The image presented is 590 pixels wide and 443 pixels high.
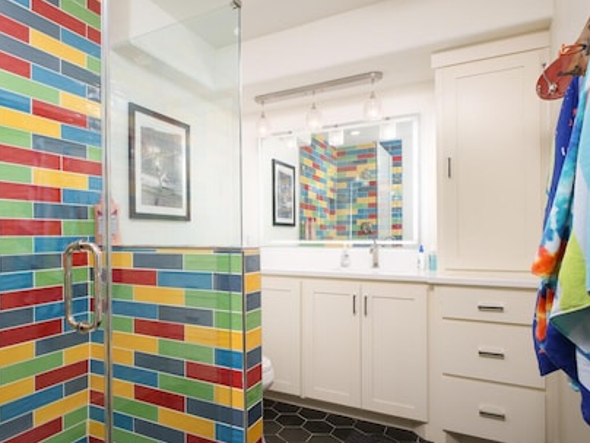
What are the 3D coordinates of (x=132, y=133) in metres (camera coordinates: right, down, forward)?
(-0.68, -0.36, 1.59)

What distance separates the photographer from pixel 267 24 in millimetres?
2595

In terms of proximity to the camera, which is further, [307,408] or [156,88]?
[307,408]

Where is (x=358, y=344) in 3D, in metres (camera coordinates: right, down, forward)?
(0.36, 0.73, 2.43)

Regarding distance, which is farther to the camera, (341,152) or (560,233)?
(341,152)

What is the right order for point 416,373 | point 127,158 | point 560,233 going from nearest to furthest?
1. point 560,233
2. point 127,158
3. point 416,373

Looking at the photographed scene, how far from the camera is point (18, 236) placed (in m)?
1.54

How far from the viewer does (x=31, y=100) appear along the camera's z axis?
163cm

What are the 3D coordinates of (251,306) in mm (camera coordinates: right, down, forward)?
(-184, 345, 1596)

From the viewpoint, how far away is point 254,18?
2521mm

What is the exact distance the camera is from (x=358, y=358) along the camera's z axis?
2.43 m

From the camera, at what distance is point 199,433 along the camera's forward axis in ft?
5.02

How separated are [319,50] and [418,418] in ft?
7.28

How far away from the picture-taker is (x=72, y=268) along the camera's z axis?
65.4 inches

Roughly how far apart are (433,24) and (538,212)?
114cm

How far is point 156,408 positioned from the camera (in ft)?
5.16

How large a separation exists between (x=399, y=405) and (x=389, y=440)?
0.20 metres

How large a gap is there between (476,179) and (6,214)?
2.34m

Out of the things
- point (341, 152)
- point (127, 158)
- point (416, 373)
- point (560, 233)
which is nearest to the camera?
point (560, 233)

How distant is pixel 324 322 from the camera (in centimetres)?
251

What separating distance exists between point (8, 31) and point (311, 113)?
1.84 m

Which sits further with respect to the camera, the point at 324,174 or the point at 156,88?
the point at 324,174

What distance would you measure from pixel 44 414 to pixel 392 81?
278 centimetres
